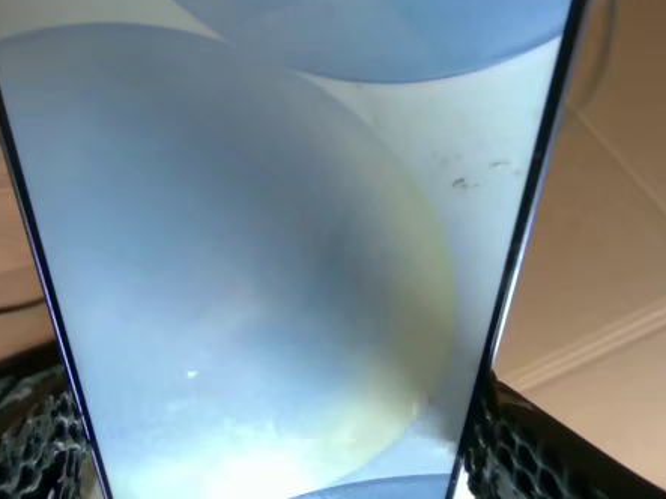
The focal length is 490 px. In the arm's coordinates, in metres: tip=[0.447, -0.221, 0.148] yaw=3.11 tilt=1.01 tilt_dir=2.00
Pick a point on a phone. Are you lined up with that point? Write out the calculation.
Phone: pixel (278, 116)
Where the gripper would land if lowered vertically: (280, 402)
Error right in the image ≈ 0.023 m
Error up in the image ≈ 0.041 m
Image right, in the arm's axes = (cos(yaw), sin(yaw)) = (cos(3.11), sin(3.11)) = (-1.000, 0.032)
Image up, in the arm's axes = (-sin(yaw), cos(yaw)) = (-0.032, -1.000)
Move = error right * image right + error up * image up = 0.023 * (-1.000, 0.032) + 0.041 * (-0.032, -1.000) = (-0.024, -0.040) m
New position = tip + move = (0.447, -0.221) + (-0.024, -0.040) = (0.423, -0.261) m
Distance to move = sqrt((-0.024)^2 + (-0.040)^2) = 0.047 m
Lined up (within 0.02 m)? 0.047 >= 0.02, so no
